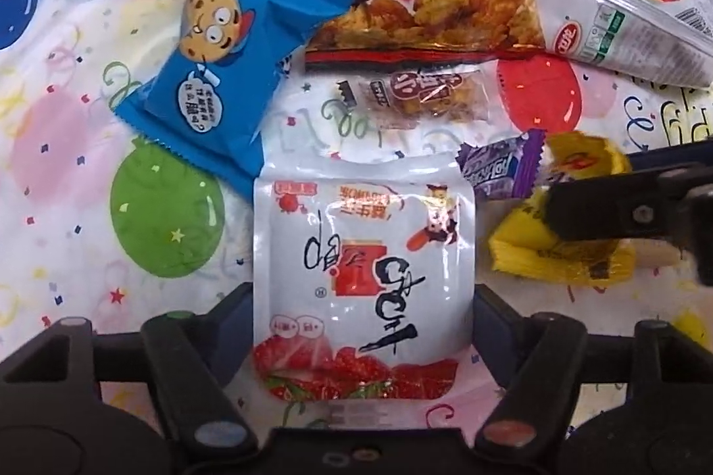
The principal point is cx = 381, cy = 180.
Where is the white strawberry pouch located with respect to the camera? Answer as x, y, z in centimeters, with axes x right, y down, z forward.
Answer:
[-0.1, 2.8, 14.4]
